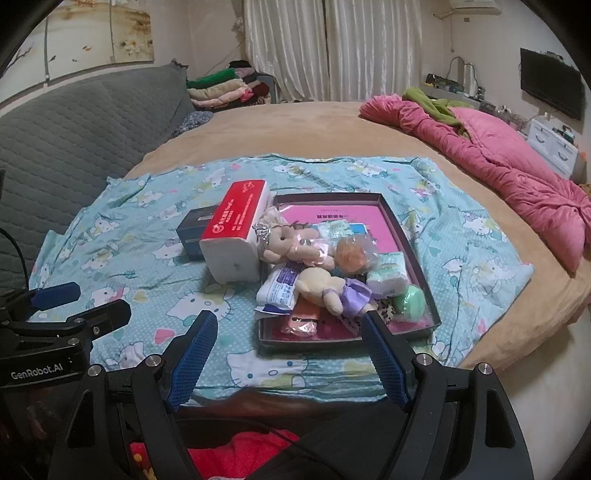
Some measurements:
How far are the purple skirt @ (x=356, y=298) and the small silver crown @ (x=263, y=232) from each other? -> Approximately 5.4 inches.
How far does the camera sit from the purple skirt @ (x=356, y=298)? -> Estimated at 9.6 inches.
From the camera, how far is the small silver crown @ (x=263, y=232)? -> Its depth is about 11.1 inches.
which is deeper the point at (x=341, y=88) or the point at (x=217, y=130) -> I think the point at (x=341, y=88).
Which has more distance from the camera: the point at (x=219, y=319) or the point at (x=268, y=82)? -> It's the point at (x=268, y=82).
distance camera the point at (x=354, y=171) -> Looks like 23.0 inches.
What's the range from the camera to the point at (x=147, y=256)? -> 15.9 inches.
If I'm looking through this camera, how far away is the point at (x=321, y=321)? -> Around 10.6 inches.
